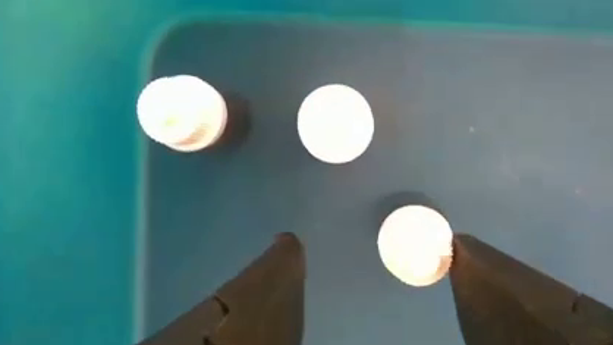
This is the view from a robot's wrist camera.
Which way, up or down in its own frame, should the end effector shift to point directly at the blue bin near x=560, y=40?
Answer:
up
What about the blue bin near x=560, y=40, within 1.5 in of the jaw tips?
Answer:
no
